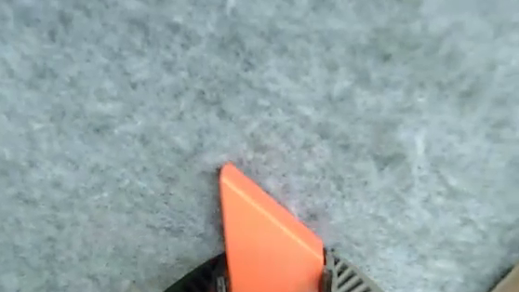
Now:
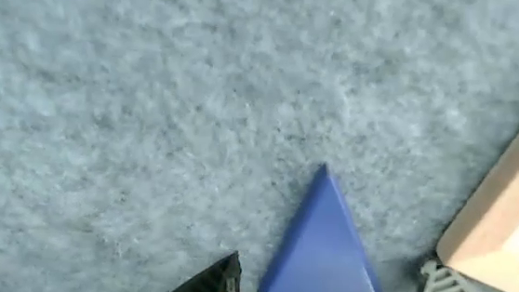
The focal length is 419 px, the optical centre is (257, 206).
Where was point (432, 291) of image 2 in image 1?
on the gripper
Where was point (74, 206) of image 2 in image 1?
out of view
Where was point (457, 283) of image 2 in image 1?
on the gripper
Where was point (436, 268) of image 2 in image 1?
on the gripper
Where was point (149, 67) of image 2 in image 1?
out of view
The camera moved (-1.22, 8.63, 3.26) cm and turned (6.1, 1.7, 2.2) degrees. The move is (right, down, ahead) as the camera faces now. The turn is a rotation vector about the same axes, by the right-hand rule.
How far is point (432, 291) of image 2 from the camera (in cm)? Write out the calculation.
In image 1: it moves with the camera, so can't triangulate
Depth ~ 10.3 cm
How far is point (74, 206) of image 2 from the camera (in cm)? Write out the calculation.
In image 1: out of view, so can't triangulate
Depth ~ 11.7 cm
